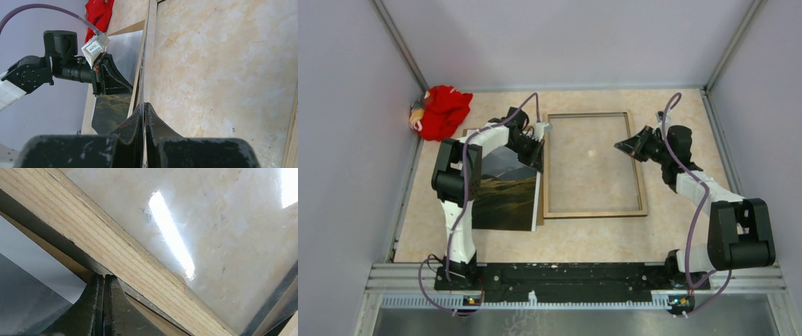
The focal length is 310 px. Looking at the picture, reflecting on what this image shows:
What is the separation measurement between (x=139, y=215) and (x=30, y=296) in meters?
0.066

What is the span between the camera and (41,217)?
0.121 m

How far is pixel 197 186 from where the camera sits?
176 millimetres

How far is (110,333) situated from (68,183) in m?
0.072

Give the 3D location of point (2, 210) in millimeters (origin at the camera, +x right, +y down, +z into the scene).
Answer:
(-57, -16, 114)

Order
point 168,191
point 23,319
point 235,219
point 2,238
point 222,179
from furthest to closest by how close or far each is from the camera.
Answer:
point 235,219
point 222,179
point 168,191
point 23,319
point 2,238

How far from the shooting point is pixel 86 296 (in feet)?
0.366

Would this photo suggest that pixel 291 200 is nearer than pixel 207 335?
No

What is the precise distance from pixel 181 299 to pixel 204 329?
33mm

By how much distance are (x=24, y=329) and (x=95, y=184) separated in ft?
0.244

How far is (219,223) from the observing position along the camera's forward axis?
0.198 meters

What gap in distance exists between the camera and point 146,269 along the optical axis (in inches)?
6.40

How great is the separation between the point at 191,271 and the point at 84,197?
0.092m

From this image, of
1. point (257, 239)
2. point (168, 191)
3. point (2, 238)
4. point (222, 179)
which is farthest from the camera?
point (257, 239)

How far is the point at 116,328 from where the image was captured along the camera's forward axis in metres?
0.085

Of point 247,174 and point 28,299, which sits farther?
point 247,174

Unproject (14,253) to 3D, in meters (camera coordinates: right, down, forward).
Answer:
(-0.055, 0.001, 0.121)

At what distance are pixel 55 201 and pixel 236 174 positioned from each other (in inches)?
4.56

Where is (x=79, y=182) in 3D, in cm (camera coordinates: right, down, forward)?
(-3.1, -3.1, 13.3)

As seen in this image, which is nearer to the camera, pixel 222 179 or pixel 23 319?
pixel 23 319

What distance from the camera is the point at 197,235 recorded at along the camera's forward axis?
190 millimetres

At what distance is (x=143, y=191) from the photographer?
0.155 metres

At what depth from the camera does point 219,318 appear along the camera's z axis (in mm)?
218
